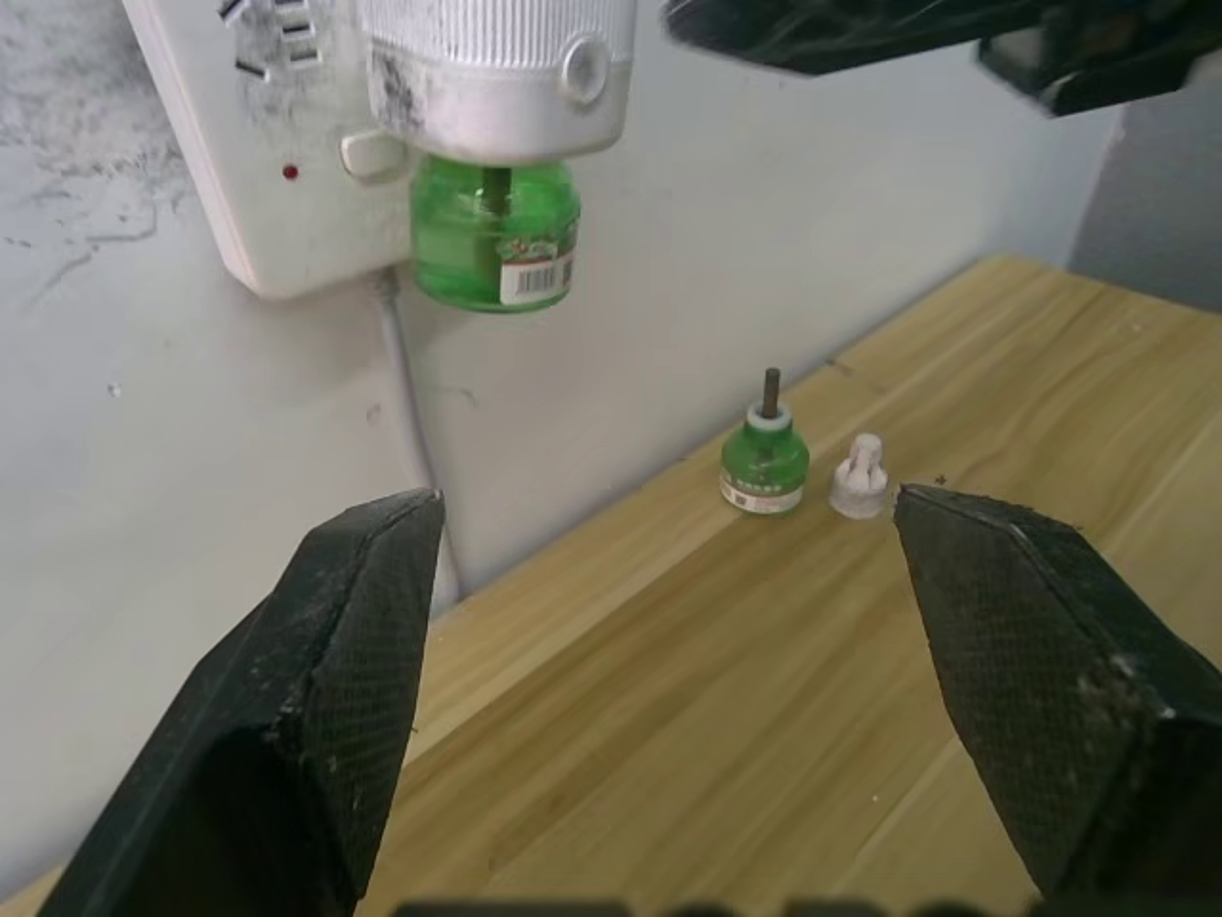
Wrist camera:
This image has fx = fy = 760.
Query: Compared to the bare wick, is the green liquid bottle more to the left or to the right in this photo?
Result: left
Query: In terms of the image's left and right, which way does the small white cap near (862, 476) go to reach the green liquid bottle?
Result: left
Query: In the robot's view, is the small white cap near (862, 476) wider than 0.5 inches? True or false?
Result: true
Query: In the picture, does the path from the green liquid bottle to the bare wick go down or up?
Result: down
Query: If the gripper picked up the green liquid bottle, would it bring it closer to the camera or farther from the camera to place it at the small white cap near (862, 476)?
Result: farther
